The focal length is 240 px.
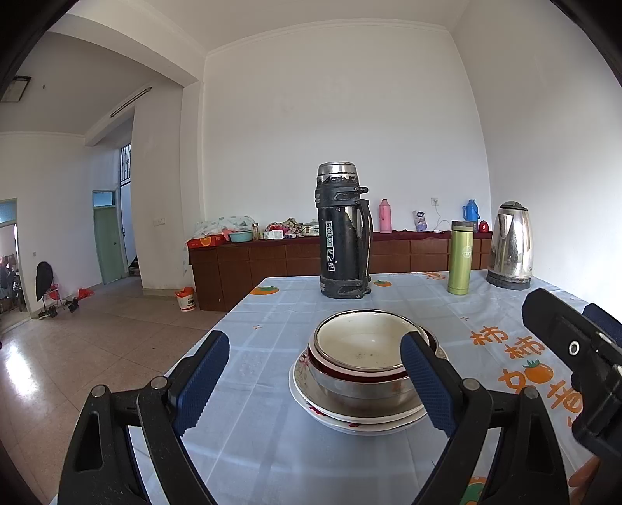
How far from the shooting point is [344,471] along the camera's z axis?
0.152 meters

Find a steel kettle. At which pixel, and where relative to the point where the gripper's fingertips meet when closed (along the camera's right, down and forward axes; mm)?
[511, 247], offset (566, -93, 376)

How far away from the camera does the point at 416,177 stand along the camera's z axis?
7.704 ft

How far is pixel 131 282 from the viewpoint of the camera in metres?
4.146

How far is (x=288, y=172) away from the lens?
2569mm

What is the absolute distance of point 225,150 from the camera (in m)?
2.623

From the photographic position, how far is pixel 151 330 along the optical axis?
83.25 inches

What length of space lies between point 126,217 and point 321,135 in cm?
510.0

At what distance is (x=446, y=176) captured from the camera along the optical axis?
227.8cm

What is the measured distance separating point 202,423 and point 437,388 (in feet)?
0.841

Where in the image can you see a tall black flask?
[344, 233]

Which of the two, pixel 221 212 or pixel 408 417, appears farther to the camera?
pixel 221 212

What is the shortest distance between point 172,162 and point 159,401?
364.6 cm

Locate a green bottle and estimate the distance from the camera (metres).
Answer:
(461,258), 0.512 metres

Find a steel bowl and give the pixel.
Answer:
(350, 385)

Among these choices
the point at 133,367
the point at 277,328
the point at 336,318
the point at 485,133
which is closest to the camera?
the point at 336,318

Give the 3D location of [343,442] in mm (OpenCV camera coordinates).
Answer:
(29, 171, 187)

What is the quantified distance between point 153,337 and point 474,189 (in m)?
3.881

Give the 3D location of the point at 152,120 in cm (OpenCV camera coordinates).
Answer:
(-259.8, -238.0, 263.8)

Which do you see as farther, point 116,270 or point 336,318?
point 116,270

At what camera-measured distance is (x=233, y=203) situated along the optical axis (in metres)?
2.757
